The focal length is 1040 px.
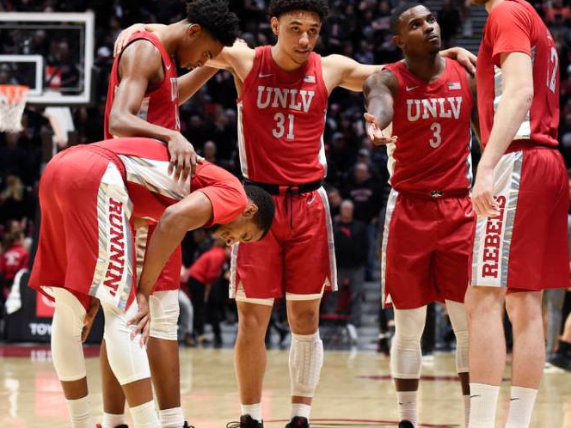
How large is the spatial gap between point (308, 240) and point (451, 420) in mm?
1924

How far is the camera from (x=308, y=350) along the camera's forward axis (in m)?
5.41

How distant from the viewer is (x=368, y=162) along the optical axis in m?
15.4

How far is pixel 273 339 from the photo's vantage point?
14.4 meters

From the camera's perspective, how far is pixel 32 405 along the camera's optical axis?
6996 millimetres

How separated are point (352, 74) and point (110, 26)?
13.7 meters

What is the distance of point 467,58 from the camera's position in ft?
18.2

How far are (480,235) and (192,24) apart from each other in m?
1.71

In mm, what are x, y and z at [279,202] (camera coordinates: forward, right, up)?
(5419, -29, 60)

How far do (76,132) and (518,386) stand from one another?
33.1ft

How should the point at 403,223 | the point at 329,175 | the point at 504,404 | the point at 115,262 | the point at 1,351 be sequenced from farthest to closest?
the point at 329,175
the point at 1,351
the point at 504,404
the point at 403,223
the point at 115,262

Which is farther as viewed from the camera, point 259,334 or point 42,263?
point 259,334

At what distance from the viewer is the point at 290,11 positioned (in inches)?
213

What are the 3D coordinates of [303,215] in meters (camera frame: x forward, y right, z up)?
(5.42, 0.10, -0.01)

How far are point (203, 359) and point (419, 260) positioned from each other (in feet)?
20.7

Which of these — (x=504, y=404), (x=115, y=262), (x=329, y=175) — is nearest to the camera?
(x=115, y=262)

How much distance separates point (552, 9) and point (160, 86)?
45.5 ft

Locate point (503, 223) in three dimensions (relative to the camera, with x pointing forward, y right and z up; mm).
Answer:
(4512, 946, -43)

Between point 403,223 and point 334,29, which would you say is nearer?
point 403,223

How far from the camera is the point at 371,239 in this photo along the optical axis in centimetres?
1505

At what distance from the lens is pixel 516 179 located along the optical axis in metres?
4.53

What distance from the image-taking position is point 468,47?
18651 millimetres

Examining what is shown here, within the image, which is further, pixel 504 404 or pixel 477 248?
pixel 504 404
